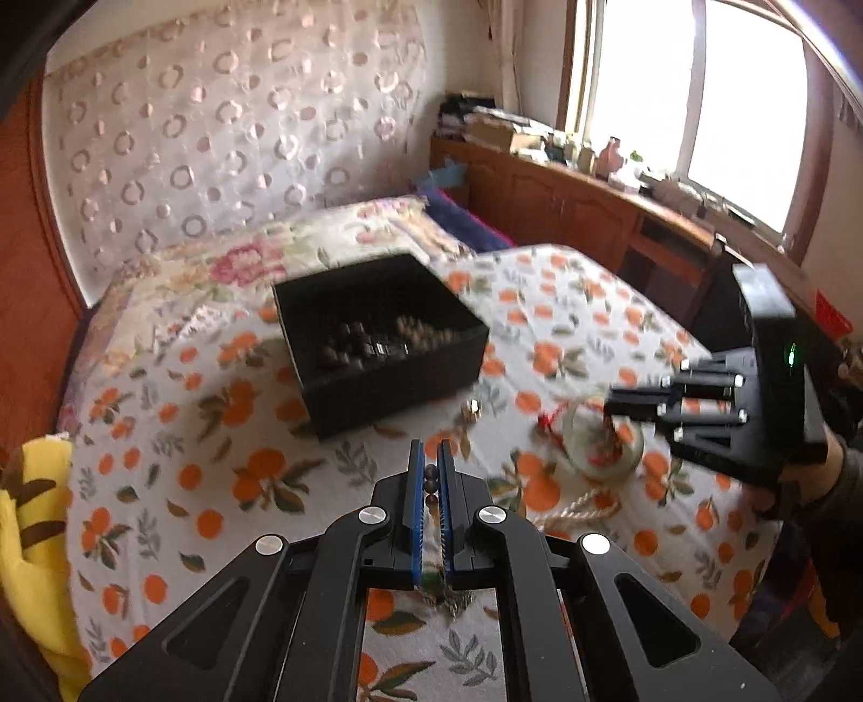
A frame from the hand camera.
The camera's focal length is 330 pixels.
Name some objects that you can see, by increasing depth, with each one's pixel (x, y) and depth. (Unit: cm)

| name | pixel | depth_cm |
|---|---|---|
| red string bracelet | [611, 452] | 21.5 |
| black open box | [374, 292] | 29.4 |
| pink bottle | [609, 161] | 117.9 |
| cardboard box | [502, 136] | 143.3 |
| wooden cabinet | [530, 202] | 147.1 |

